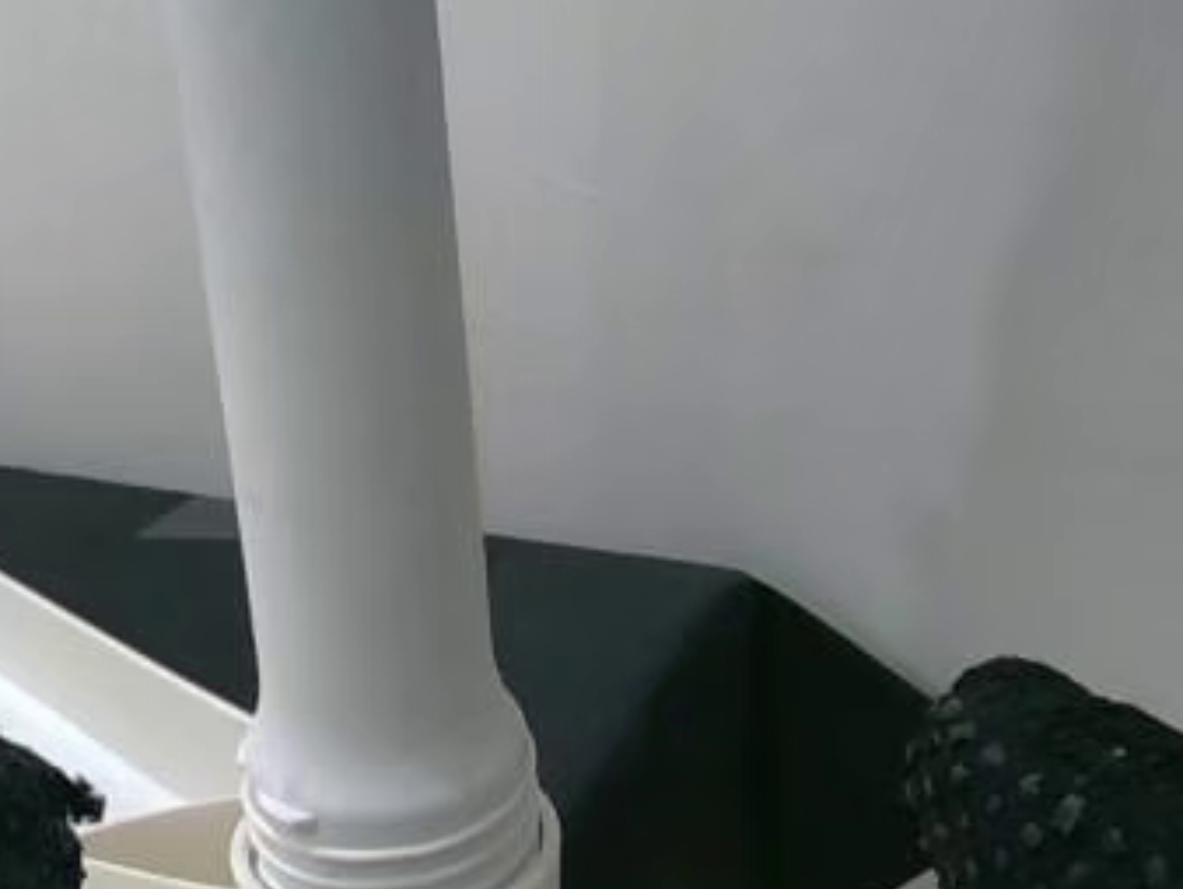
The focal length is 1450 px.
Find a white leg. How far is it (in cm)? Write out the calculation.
Position in the image: (390, 757)
Edge pixels: (222, 377), (465, 345)
Apparent span = √((465 − 222)² + (377 − 345)²) = 245 px
Real span ≈ 3.8 cm
Depth = focal length × real span ÷ apparent span = 1450 × 3.8 ÷ 245 = 22.5 cm
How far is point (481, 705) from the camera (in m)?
0.238
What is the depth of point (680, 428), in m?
0.433
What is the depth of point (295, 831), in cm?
23.8
